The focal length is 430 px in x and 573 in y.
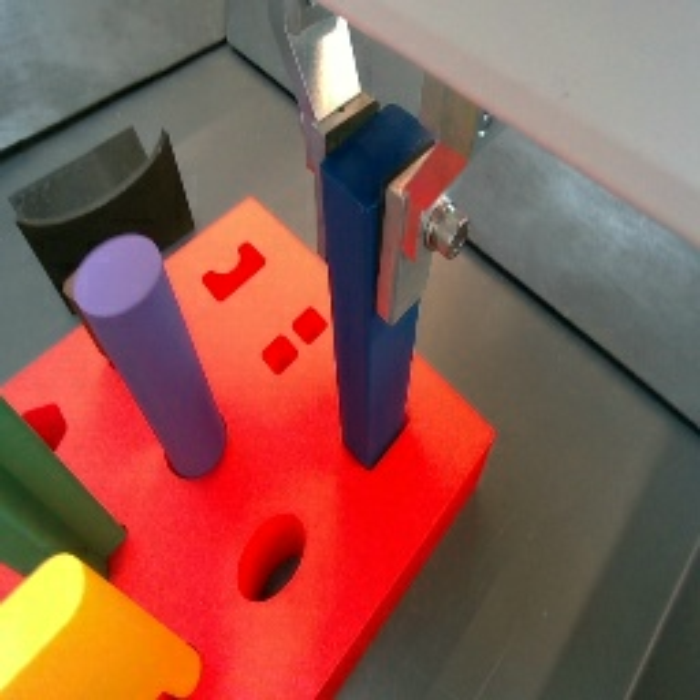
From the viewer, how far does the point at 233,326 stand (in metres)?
0.278

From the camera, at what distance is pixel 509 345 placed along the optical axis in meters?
0.323

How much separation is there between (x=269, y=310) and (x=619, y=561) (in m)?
0.241

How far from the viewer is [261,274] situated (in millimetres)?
298

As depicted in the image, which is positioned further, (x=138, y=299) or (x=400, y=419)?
(x=400, y=419)

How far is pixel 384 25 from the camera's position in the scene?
0.078 meters

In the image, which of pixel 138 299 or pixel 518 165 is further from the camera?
pixel 518 165

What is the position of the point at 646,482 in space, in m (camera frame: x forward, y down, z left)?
(0.268, 0.062, -0.193)

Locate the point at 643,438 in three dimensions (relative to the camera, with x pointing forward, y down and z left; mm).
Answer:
(282, 43, -201)

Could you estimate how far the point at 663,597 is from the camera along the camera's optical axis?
238mm

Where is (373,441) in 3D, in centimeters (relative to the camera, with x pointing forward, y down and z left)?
(20.7, 3.2, -1.5)

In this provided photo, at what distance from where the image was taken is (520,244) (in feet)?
1.129

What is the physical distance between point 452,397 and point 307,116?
160 mm

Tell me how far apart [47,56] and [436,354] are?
502 mm

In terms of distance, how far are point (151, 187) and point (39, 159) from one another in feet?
0.696

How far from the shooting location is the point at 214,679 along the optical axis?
7.31 inches

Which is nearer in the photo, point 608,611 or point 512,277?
point 608,611

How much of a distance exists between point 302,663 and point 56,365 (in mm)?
207

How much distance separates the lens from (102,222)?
0.341 m

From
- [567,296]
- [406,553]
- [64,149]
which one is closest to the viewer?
[406,553]

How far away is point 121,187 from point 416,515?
0.978 ft

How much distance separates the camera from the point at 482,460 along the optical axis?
24.4 centimetres

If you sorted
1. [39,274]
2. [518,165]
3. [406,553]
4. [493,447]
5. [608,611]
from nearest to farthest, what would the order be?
[406,553] < [608,611] < [493,447] < [518,165] < [39,274]
